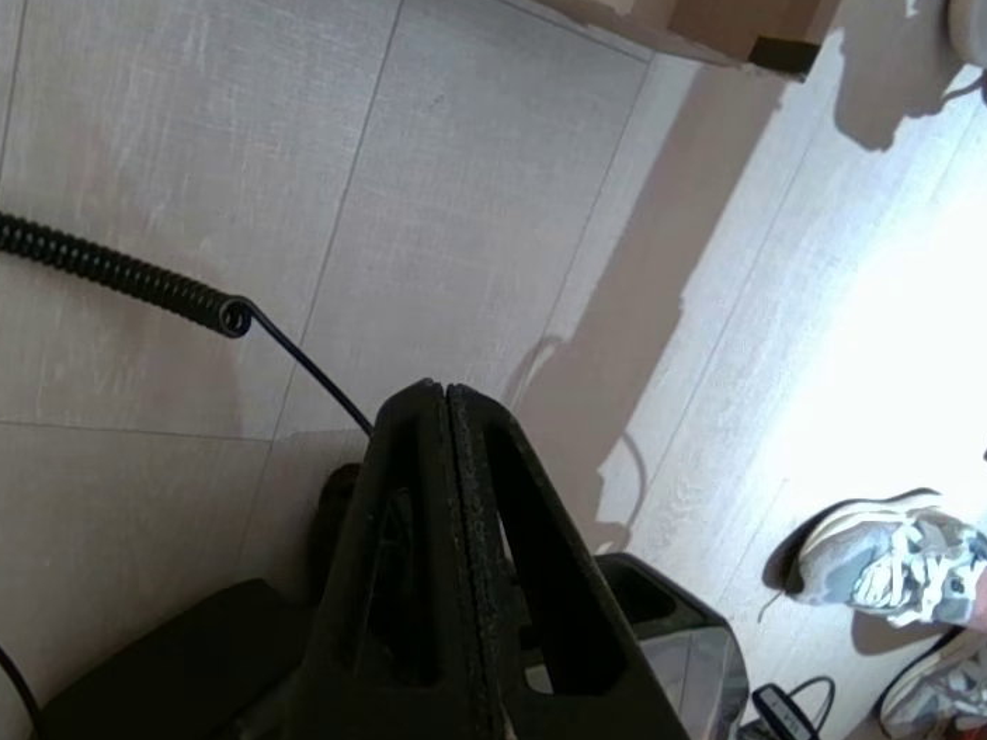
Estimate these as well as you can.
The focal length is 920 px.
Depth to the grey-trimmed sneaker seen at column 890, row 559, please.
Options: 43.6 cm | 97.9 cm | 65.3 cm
97.9 cm
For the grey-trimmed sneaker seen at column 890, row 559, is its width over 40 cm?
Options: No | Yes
No
